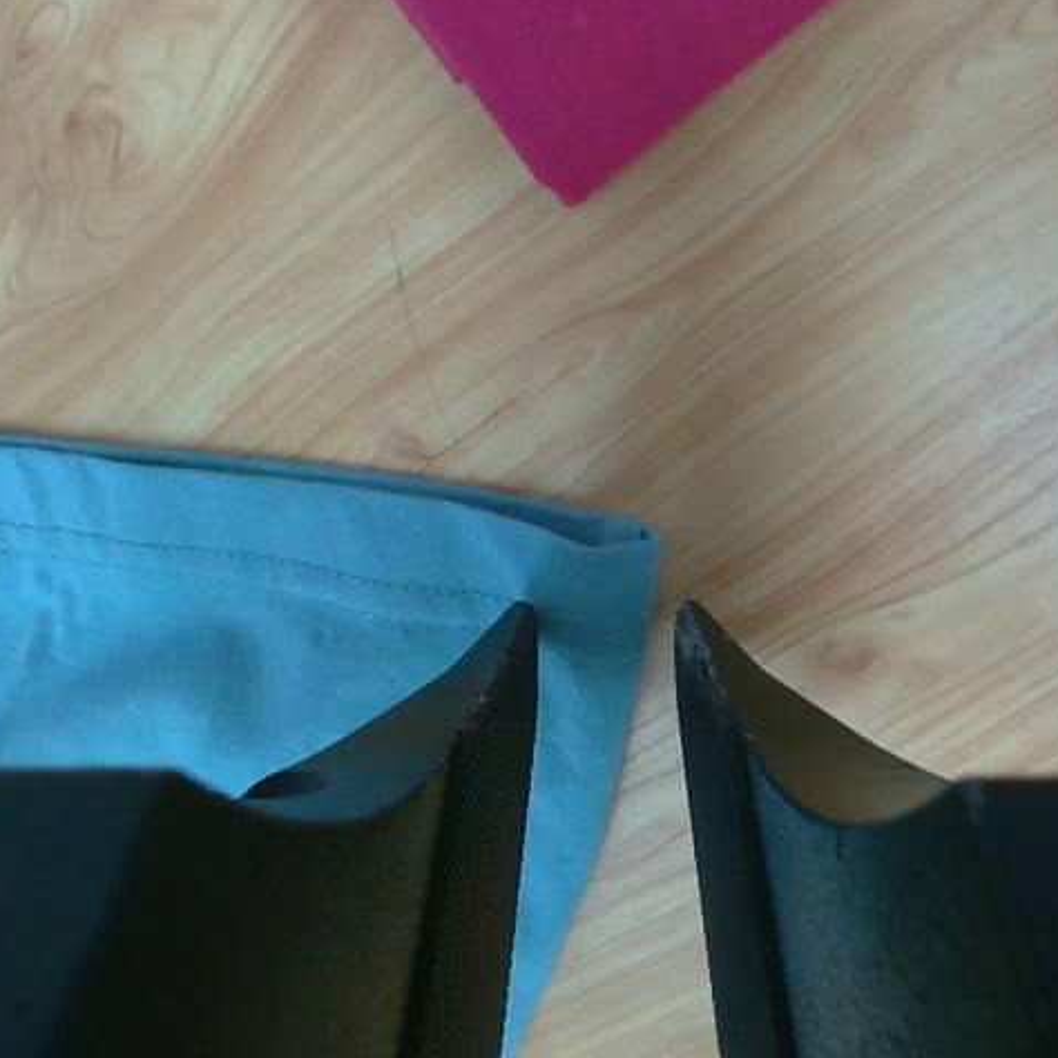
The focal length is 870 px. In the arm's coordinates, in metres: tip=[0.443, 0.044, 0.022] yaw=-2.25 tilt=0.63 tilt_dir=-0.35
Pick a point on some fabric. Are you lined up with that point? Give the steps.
Fabric: pixel (204, 617)
Going straight down, the gripper lands at: (611, 629)
Error right in the picture ~ -0.082 m
Error up in the picture ~ -0.005 m
Picture right, in the arm's axes = (cos(yaw), sin(yaw)) = (cos(-2.25), sin(-2.25)) = (-0.628, -0.778)
Picture up, in the arm's axes = (-sin(yaw), cos(yaw)) = (0.778, -0.628)
Move = error right * picture right + error up * picture up = -0.082 * (-0.628, -0.778) + (-0.005) * (0.778, -0.628) = (0.048, 0.067) m
Goal = tip + move = (0.443, 0.044) + (0.048, 0.067) = (0.491, 0.111) m
Distance to move = sqrt(0.048**2 + 0.067**2) = 0.082 m
Lined up (within 0.02 m)? 0.082 >= 0.02, so no
